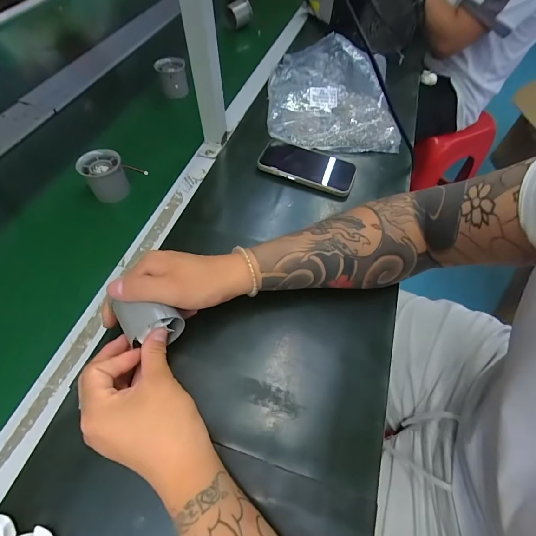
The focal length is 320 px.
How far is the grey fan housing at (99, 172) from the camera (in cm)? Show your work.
Opposite edges: (89, 151), (124, 198)
Real span ≈ 8.2 cm
Span in pixels = √((124 - 89)² + (198 - 151)²) = 59 px
Distance = focal length · real span / span in pixels = 320 · 8.2 / 59 = 44.5 cm
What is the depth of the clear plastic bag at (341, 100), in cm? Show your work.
Opposite edges: (267, 127), (397, 127)
Real span ≈ 23.4 cm
Span in pixels = 397 - 267 = 130 px
Distance = focal length · real span / span in pixels = 320 · 23.4 / 130 = 57.6 cm
